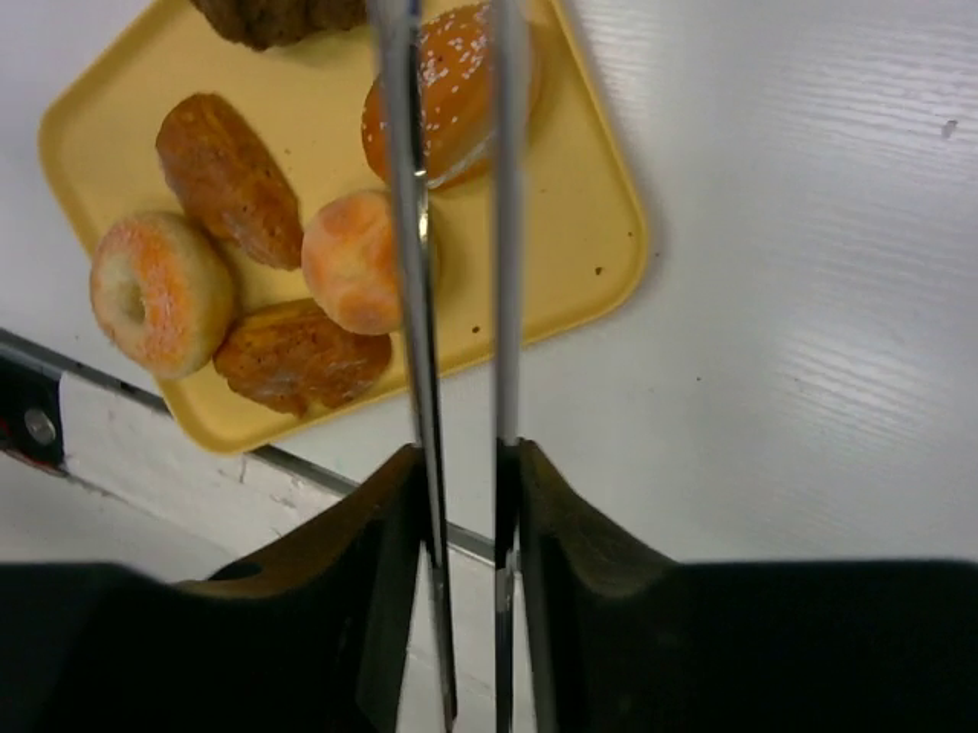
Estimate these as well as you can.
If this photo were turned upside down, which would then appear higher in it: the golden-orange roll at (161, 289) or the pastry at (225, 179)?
the golden-orange roll
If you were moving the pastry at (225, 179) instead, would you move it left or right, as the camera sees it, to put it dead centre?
right
